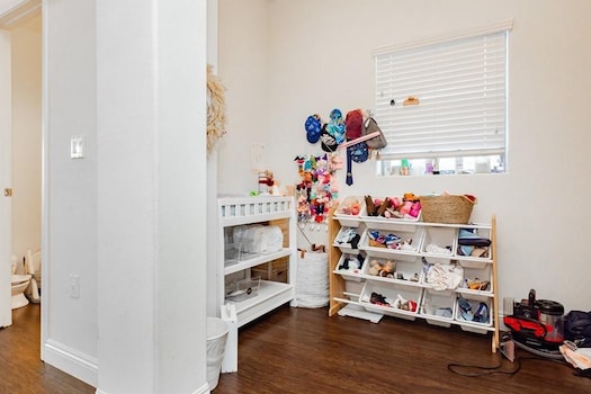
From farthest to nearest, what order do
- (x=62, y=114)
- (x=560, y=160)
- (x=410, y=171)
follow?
(x=410, y=171) → (x=560, y=160) → (x=62, y=114)

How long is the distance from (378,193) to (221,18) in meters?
2.02

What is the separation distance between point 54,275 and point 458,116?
297 cm

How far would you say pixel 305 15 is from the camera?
3476 mm

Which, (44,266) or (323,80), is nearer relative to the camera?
(44,266)

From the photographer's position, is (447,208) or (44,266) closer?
(44,266)

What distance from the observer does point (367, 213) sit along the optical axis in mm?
2917

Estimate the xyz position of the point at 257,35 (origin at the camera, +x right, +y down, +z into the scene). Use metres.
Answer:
(-0.38, -1.58, 3.50)

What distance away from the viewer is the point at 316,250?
10.8 feet

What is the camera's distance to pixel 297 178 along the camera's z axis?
136 inches

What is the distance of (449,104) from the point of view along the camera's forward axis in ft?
9.50

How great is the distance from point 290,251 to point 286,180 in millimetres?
759

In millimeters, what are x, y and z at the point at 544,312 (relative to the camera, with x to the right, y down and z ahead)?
(1539, 720, 2324)

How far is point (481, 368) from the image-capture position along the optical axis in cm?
208

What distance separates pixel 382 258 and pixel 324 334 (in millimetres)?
840

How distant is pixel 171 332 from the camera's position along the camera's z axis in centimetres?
137

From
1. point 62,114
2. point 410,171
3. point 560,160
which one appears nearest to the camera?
point 62,114

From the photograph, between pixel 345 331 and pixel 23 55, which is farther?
pixel 23 55

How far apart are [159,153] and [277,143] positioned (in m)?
2.33

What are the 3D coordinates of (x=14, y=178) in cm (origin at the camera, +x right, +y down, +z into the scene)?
(-271, -18, 324)

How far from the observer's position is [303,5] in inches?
137

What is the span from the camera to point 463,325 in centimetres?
254

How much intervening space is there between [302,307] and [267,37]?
2.66 metres
